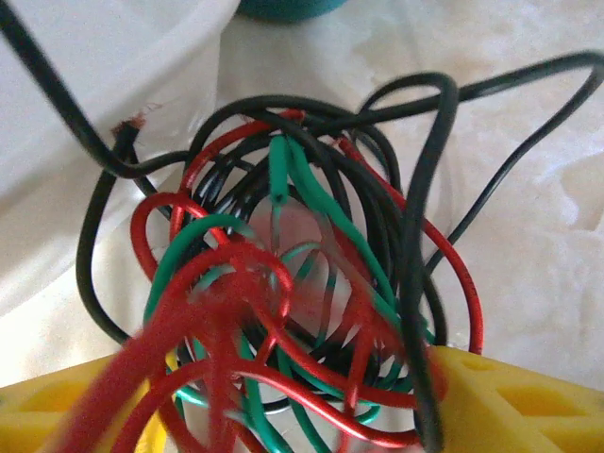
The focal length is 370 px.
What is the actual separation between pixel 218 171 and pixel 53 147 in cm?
4.5

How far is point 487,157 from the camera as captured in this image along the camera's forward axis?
0.159m

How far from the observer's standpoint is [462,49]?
17.9 centimetres

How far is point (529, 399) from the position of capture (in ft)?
0.235

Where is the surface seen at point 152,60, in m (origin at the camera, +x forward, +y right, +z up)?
(0.074, -0.029, 0.034)

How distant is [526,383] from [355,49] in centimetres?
14.9

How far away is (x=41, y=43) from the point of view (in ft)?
0.461

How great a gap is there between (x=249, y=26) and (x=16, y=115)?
9.9 centimetres

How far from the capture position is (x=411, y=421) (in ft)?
0.388

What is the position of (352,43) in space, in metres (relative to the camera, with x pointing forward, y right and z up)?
(0.170, 0.026, 0.085)

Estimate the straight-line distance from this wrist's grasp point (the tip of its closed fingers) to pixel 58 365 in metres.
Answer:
0.073

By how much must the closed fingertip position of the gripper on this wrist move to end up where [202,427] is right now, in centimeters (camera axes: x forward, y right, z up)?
(1.9, -2.9, -2.6)

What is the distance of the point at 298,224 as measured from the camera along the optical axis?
12.8 cm

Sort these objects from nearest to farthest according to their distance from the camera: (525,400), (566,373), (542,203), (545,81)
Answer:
(525,400) < (566,373) < (542,203) < (545,81)

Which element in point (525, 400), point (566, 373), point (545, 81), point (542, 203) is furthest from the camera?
point (545, 81)

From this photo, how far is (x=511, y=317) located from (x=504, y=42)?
138 mm

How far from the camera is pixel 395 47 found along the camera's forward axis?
173 millimetres

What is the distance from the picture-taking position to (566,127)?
0.172 m

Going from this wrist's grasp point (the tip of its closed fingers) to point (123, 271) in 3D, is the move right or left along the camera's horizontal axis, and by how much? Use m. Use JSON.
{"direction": "left", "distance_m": 0.057}

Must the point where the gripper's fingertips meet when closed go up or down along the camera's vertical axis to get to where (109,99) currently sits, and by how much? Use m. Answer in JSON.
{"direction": "up", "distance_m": 0.059}

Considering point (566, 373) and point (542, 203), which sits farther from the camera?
point (542, 203)

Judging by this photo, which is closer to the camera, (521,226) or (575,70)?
(521,226)

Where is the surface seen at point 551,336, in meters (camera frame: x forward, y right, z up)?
(0.136, 0.095, -0.039)

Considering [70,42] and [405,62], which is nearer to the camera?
[70,42]

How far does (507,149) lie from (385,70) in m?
0.064

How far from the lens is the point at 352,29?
173 mm
